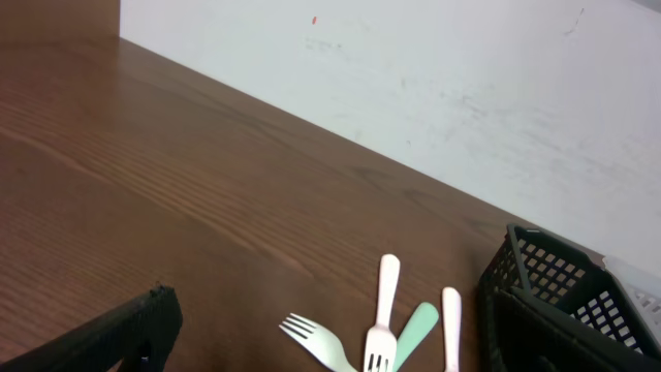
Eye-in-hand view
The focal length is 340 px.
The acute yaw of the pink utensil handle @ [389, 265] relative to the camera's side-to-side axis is 78°.
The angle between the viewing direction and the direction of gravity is 59°.
